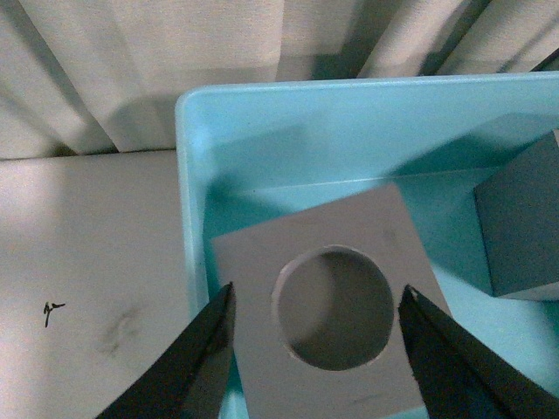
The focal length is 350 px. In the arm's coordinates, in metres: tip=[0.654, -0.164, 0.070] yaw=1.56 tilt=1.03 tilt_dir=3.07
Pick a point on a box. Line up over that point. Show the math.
Box: at (268, 152)
Going straight down, the gripper lands at: (283, 323)
Gap right in the image: about -0.006 m
Gap up in the image: about 0.113 m
Image right, in the arm's axes = (cos(yaw), sin(yaw)) = (cos(1.56), sin(1.56)) = (0.011, 1.000)
Image up, in the arm's axes = (-sin(yaw), cos(yaw)) = (-1.000, 0.011)
Move = gap right * image right + gap up * image up = -0.006 * (0.011, 1.000) + 0.113 * (-1.000, 0.011) = (-0.113, -0.005) m
New position = tip + move = (0.654, -0.164) + (-0.113, -0.005) = (0.541, -0.169) m
Distance to move = sqrt((-0.113)^2 + (-0.005)^2) = 0.113 m
Lined up already (within 0.02 m)? 0.113 >= 0.02, so no
